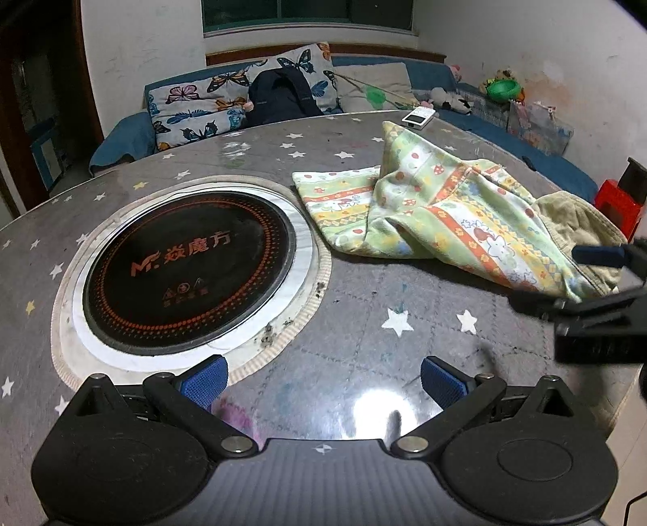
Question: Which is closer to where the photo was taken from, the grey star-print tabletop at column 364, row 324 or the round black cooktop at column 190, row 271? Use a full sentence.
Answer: The nearer to the camera, of the grey star-print tabletop at column 364, row 324 and the round black cooktop at column 190, row 271, is the grey star-print tabletop.

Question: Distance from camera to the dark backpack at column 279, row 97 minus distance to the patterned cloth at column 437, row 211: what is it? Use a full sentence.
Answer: Relative to the camera, the dark backpack at column 279, row 97 is deeper than the patterned cloth at column 437, row 211 by 40.4 in.

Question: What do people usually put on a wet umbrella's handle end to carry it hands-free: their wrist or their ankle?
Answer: Their wrist

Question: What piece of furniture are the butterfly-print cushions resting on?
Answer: Sofa

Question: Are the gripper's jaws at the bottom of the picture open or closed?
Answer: They are open

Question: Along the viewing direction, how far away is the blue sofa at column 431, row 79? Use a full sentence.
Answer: The blue sofa at column 431, row 79 sits 71.6 in from the camera.

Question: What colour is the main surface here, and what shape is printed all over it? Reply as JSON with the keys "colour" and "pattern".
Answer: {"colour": "grey", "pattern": "stars"}

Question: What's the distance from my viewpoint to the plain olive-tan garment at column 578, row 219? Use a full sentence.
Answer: In this image, the depth of the plain olive-tan garment at column 578, row 219 is roughly 8.3 in.

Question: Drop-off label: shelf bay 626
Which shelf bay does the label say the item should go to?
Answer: Shelf bay 626

